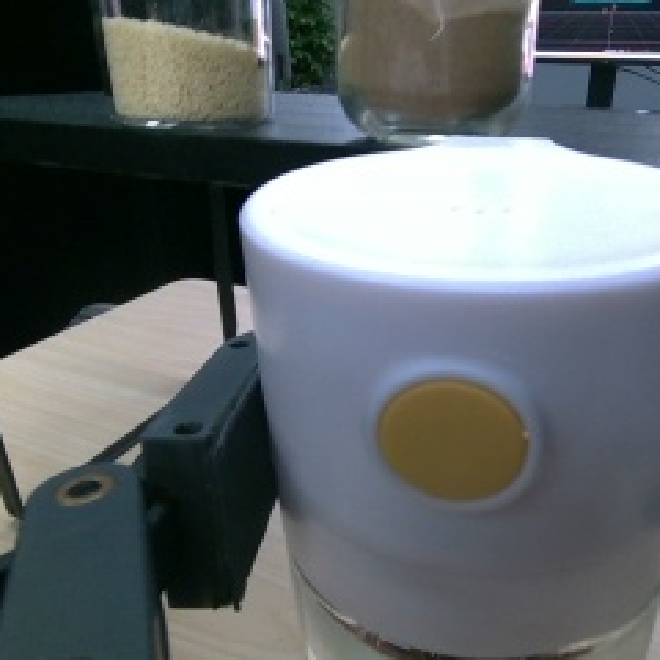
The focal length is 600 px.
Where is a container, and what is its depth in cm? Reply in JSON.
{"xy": [188, 48], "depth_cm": 19.1}
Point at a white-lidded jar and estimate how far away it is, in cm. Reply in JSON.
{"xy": [493, 276], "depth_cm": 5.3}
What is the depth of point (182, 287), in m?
0.661
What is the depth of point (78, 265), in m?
1.429
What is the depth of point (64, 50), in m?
1.322
